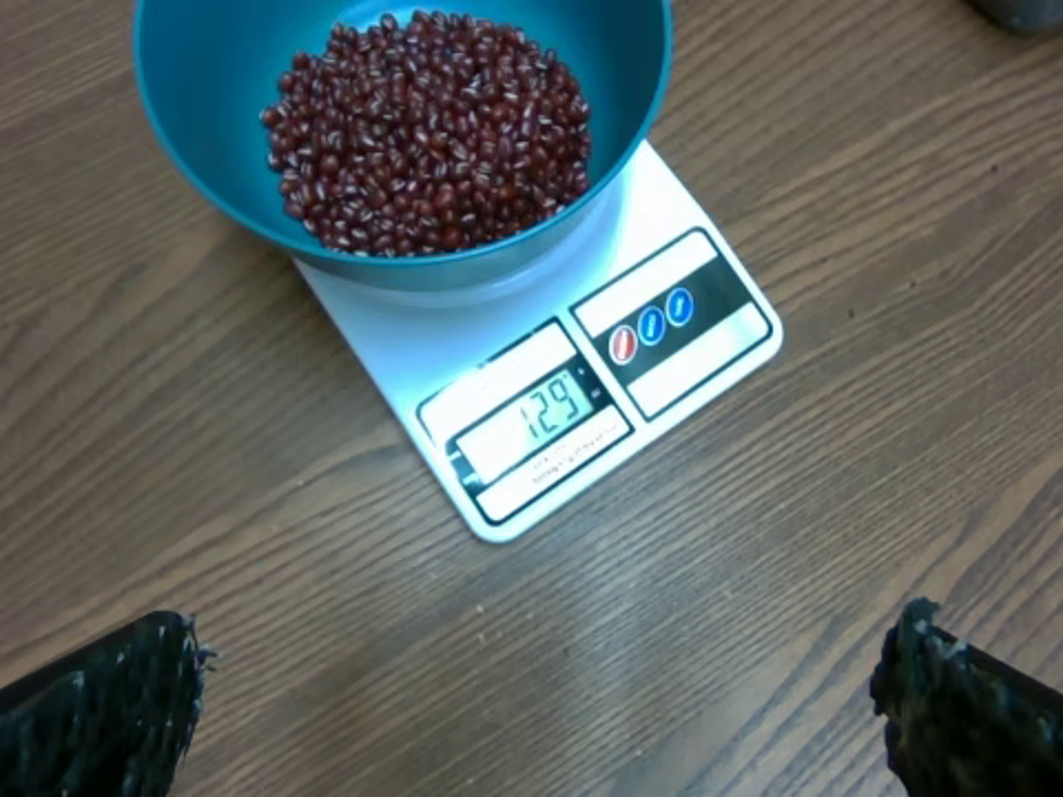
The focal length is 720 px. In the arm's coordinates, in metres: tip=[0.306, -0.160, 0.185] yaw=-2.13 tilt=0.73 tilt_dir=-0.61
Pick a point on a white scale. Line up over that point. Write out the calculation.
White scale: at (539, 368)
Where the gripper would land: (526, 619)
Gap right in the picture ≈ 0.004 m
Gap up in the picture ≈ 0.096 m
Picture right, in the arm's axes = (cos(yaw), sin(yaw)) = (cos(-2.13), sin(-2.13)) = (-0.531, -0.848)
Picture up, in the arm's axes = (-sin(yaw), cos(yaw)) = (0.848, -0.531)
Move = gap right × picture right + gap up × picture up = 0.004 × (-0.531, -0.848) + 0.096 × (0.848, -0.531) = (0.079, -0.054) m
New position = tip + move = (0.306, -0.160) + (0.079, -0.054) = (0.385, -0.214) m
Length of the move = √(0.079² + (-0.054)²) = 0.096 m
Lined up already (within 0.02 m)? 0.096 ≥ 0.02, so no
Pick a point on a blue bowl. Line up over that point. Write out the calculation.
Blue bowl: at (215, 45)
Where the gripper would land: (526, 619)
Gap right in the picture ≈ -0.112 m
Gap up in the picture ≈ 0.192 m
Picture right, in the arm's axes = (cos(yaw), sin(yaw)) = (cos(-2.13), sin(-2.13)) = (-0.531, -0.848)
Picture up, in the arm's axes = (-sin(yaw), cos(yaw)) = (0.848, -0.531)
Move = gap right × picture right + gap up × picture up = -0.112 × (-0.531, -0.848) + 0.192 × (0.848, -0.531) = (0.222, -0.007) m
New position = tip + move = (0.306, -0.160) + (0.222, -0.007) = (0.528, -0.167) m
Length of the move = √(0.222² + (-0.007)²) = 0.222 m
Lined up already (within 0.02 m)? 0.222 ≥ 0.02, so no
